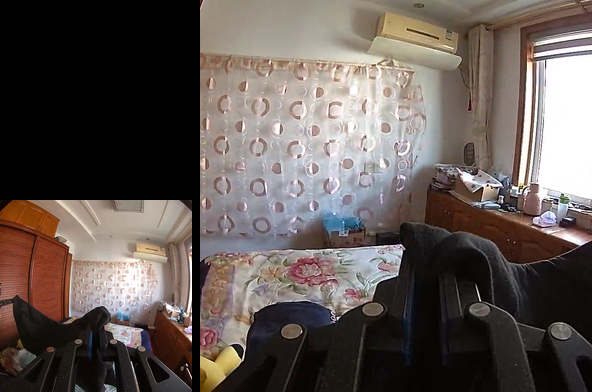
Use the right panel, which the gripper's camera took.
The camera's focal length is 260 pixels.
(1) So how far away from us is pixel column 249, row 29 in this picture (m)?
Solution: About 1.54 m.
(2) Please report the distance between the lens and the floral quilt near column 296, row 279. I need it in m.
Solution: About 1.18 m.
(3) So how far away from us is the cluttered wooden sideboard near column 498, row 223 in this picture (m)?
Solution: About 1.73 m.
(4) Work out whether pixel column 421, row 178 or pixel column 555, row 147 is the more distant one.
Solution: Pixel column 421, row 178.
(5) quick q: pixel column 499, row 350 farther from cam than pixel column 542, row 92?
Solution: No.
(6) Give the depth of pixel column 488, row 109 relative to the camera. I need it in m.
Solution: About 2.22 m.
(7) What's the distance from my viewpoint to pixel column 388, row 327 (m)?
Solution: About 0.07 m.
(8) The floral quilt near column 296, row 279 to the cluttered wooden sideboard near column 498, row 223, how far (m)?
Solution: About 1.33 m.
